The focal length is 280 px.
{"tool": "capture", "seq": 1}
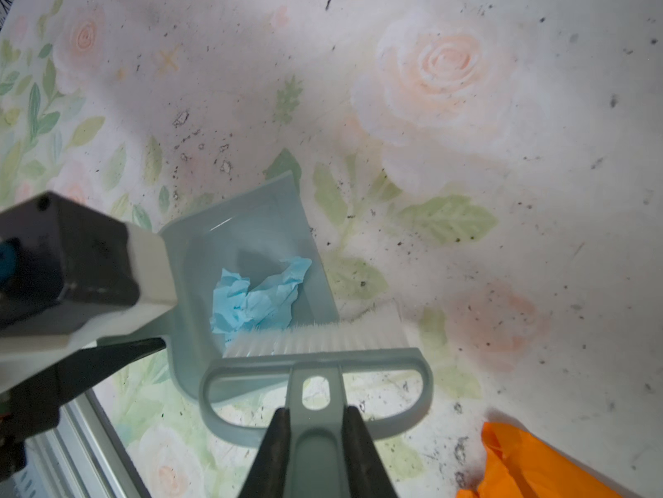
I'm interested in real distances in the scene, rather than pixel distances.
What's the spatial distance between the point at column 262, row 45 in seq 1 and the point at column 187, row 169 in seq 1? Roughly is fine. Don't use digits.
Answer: Eleven centimetres
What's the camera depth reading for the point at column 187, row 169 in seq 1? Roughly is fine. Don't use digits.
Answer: Twenty-four centimetres
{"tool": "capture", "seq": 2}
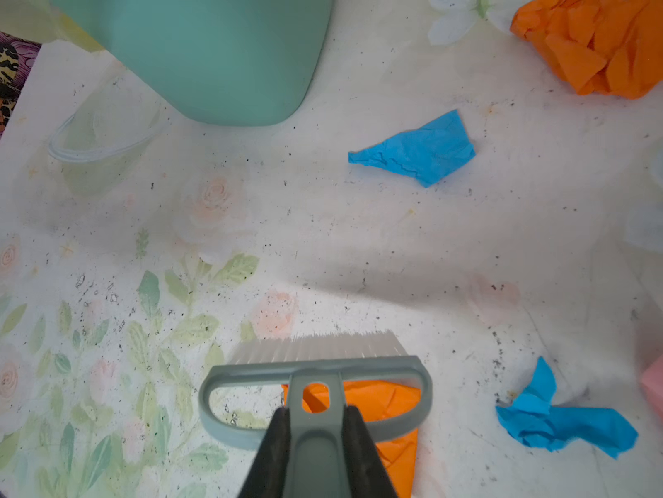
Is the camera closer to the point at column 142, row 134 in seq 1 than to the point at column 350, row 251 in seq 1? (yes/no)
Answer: No
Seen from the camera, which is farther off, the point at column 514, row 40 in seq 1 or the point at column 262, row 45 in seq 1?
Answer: The point at column 262, row 45 in seq 1
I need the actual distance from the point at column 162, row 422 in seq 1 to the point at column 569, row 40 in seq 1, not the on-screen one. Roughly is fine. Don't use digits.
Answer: Thirty-seven centimetres
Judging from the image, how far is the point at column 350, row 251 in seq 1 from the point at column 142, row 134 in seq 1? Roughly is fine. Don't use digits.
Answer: Twenty-three centimetres
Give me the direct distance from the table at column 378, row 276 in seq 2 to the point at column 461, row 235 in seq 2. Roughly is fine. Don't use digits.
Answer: Seven centimetres
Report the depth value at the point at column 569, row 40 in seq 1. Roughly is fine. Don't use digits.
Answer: Seventeen centimetres
